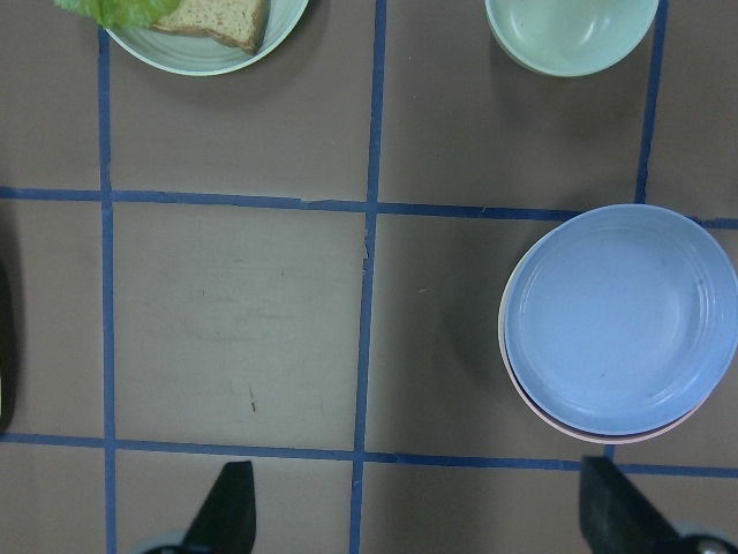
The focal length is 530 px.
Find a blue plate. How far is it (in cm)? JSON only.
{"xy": [620, 308], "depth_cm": 49.1}
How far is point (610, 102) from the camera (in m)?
0.475
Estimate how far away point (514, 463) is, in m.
0.522
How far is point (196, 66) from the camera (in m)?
0.460
